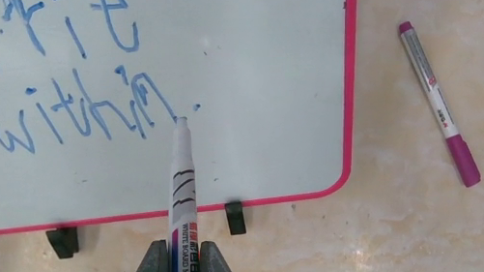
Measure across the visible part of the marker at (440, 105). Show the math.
Real span ~ 13.8 cm
Endpoints: (404, 22), (474, 184)
Span in the image = sqrt((474 - 404)**2 + (184 - 22)**2) = 176 px
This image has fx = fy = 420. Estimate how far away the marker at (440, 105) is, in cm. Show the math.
Depth = focal length * real span / span in the image = 420 * 13.8 / 176 = 32.9 cm
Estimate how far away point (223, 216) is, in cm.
35.6
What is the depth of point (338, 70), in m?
0.241
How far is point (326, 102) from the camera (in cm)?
25.5
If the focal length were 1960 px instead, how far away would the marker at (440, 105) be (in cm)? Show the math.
Depth = focal length * real span / span in the image = 1960 * 13.8 / 176 = 153.7 cm
